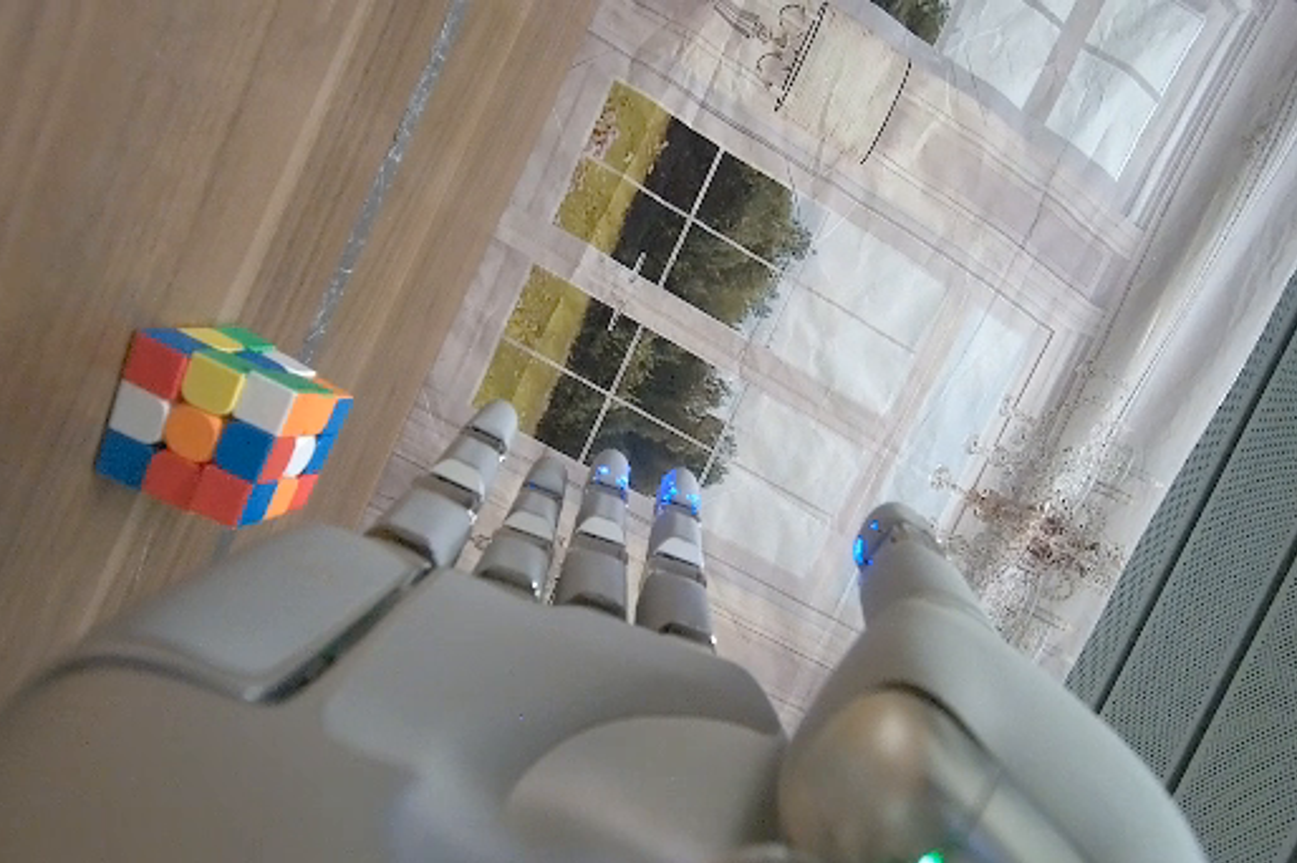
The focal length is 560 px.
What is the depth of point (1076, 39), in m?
0.61
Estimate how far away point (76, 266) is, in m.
0.17
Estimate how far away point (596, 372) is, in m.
0.60
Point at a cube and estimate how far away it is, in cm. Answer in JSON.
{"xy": [228, 417], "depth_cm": 21.1}
